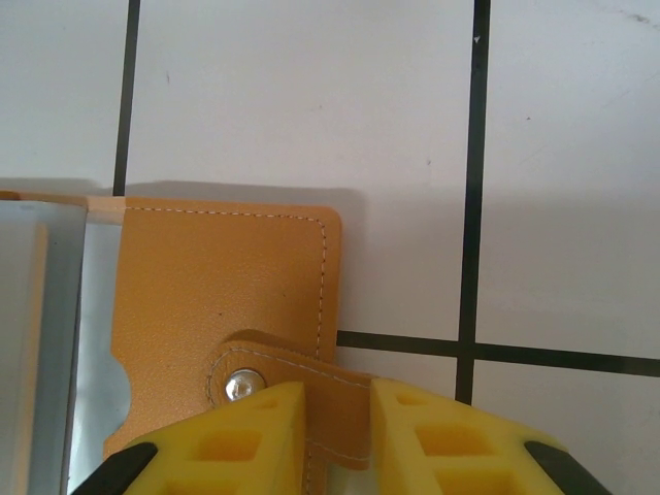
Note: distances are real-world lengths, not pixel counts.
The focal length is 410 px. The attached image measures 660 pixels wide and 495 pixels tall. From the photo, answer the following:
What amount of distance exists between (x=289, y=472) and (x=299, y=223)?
0.053 m

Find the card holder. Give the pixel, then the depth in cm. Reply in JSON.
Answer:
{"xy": [228, 279], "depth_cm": 10.0}

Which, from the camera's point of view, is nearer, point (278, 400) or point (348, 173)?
point (278, 400)

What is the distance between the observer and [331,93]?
4.24 inches

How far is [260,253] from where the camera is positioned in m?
0.099

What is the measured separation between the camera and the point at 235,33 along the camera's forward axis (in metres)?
0.114

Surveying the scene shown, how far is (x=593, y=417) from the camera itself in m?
0.092

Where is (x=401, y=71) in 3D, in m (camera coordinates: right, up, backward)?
(0.019, 0.046, -0.104)

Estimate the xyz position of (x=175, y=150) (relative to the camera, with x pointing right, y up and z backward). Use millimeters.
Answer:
(-44, 29, -116)

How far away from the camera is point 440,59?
0.102m

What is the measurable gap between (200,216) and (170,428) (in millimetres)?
52

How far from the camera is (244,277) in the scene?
0.100 m

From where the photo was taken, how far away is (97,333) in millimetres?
113

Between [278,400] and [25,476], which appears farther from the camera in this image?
[25,476]

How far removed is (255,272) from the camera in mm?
99

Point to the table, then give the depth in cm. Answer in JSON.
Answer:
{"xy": [310, 92], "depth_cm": 10.9}

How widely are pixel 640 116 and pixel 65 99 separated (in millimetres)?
157

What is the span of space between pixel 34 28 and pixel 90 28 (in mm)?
20
